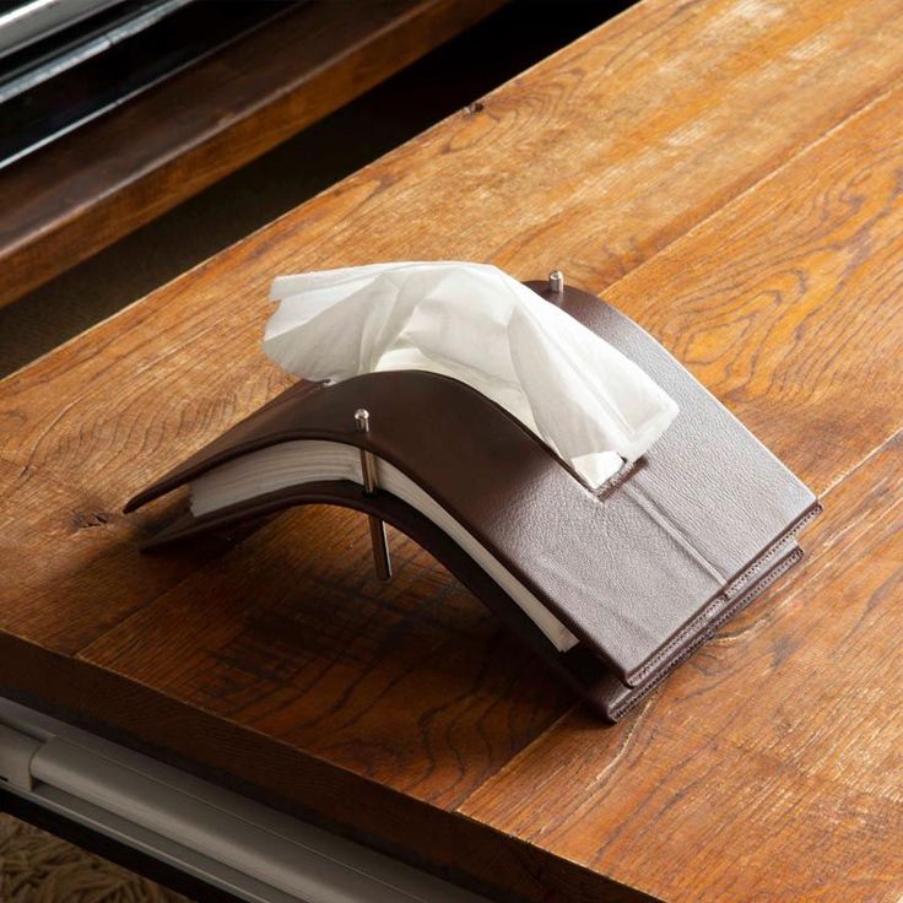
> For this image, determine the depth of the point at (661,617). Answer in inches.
35.0 in.
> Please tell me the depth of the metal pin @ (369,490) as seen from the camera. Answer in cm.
90.9 cm.
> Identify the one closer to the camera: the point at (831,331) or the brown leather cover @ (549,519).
The brown leather cover @ (549,519).
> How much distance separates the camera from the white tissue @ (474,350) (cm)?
91.7 cm.
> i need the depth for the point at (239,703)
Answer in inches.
36.0 in.
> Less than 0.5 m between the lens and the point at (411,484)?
No.
